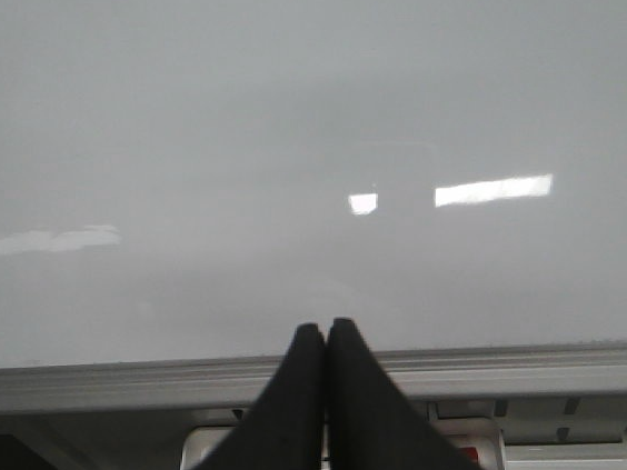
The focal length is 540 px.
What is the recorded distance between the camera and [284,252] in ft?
0.747

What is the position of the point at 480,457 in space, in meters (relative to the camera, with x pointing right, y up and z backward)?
(0.100, -0.133, -0.331)

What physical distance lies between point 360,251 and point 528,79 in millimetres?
92

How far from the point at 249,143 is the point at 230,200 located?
0.082ft

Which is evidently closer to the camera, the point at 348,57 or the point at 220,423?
the point at 348,57

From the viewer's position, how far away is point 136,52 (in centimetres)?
22.7

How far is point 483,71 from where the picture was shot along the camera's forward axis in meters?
0.204

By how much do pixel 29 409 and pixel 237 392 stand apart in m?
0.102

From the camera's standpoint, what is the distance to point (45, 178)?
0.788 ft

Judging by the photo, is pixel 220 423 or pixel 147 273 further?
pixel 220 423

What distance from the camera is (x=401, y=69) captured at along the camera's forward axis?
21.0cm

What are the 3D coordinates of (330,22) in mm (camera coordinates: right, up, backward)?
(7, 84, -212)

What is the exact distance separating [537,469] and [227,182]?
0.879 feet

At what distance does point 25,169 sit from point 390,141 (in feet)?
0.520

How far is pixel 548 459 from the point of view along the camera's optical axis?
1.134 ft

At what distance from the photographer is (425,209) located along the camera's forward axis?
0.705 feet

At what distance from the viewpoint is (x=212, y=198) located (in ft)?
0.752

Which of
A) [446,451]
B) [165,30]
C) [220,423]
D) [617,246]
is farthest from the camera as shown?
[220,423]

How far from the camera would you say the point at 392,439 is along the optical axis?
0.072 metres

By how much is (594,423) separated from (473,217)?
0.720 ft

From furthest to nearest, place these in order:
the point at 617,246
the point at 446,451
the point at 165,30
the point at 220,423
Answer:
the point at 220,423 → the point at 165,30 → the point at 617,246 → the point at 446,451

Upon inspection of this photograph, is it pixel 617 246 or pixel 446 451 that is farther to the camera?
pixel 617 246

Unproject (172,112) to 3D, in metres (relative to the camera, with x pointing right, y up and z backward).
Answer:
(-0.059, 0.051, -0.228)
